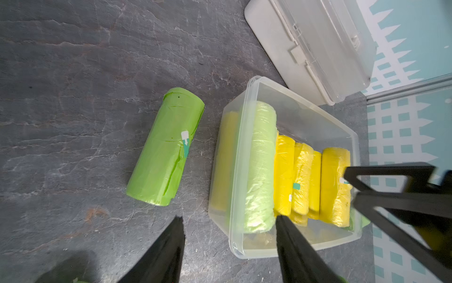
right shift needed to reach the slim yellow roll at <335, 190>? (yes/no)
Yes

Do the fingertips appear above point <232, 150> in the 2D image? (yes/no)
No.

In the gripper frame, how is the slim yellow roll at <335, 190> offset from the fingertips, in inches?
The gripper should go 8 inches to the right, 5 inches down and 6 inches forward.

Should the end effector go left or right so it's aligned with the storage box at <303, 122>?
For the storage box at <303, 122>, it's right.

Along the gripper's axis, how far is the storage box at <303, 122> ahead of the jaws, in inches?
Approximately 9 inches.

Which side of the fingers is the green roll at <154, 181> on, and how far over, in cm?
8 centimetres to the left, more or less.

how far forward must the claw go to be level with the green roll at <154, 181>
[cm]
The green roll at <154, 181>: 6 centimetres.

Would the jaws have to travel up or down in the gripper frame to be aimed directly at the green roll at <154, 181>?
In the gripper's own frame, pointing straight at the green roll at <154, 181> requires the gripper to move down.

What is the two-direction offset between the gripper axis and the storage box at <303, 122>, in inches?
The in-plane displacement from the gripper axis to the storage box at <303, 122> amounts to 6 inches to the right and 1 inch down.

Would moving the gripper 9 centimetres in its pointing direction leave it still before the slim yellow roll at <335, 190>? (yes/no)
Yes

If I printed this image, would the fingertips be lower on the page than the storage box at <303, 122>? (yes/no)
Yes.

